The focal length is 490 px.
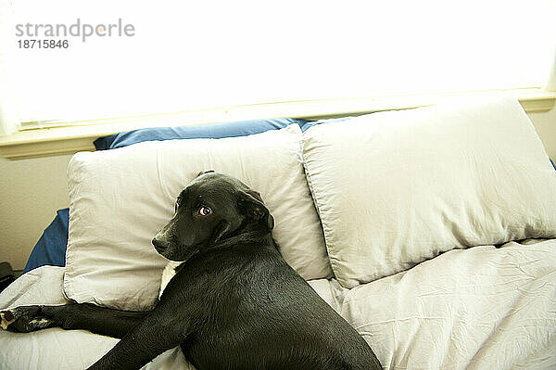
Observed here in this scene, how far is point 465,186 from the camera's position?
4.98ft

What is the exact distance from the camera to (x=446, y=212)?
1495 mm

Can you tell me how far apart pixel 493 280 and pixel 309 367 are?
0.60 metres

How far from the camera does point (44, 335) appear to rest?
127cm

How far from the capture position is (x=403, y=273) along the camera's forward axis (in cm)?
149

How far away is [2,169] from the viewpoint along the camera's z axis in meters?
1.91

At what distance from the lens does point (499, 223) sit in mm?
1526

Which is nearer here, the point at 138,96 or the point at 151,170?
the point at 151,170

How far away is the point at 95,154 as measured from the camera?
5.05 feet

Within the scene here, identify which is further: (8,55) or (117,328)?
(8,55)

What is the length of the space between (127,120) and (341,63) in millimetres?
962

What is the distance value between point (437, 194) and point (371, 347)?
0.53 metres

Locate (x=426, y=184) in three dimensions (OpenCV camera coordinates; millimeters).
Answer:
(458, -3, 1496)

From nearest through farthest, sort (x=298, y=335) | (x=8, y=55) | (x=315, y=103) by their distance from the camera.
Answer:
1. (x=298, y=335)
2. (x=8, y=55)
3. (x=315, y=103)

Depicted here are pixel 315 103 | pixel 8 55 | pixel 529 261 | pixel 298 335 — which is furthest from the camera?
pixel 315 103

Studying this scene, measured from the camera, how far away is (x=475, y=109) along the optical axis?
1657 mm

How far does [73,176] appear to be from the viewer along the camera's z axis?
1.50 m

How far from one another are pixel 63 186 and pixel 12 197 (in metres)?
0.20

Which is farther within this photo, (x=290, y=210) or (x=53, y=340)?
(x=290, y=210)

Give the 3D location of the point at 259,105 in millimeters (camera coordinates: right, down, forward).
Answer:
(-84, -352, 2145)

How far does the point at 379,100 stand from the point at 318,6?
0.50 meters

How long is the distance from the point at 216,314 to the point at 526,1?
205 centimetres

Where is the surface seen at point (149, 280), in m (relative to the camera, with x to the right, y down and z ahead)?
(-0.38, 0.28, 1.43)
